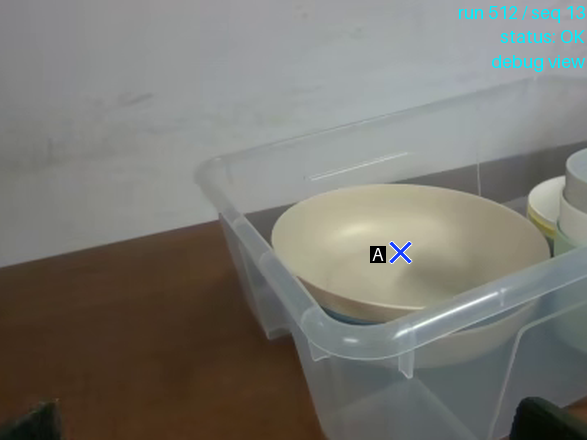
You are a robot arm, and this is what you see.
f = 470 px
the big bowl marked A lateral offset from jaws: 9.6 cm right
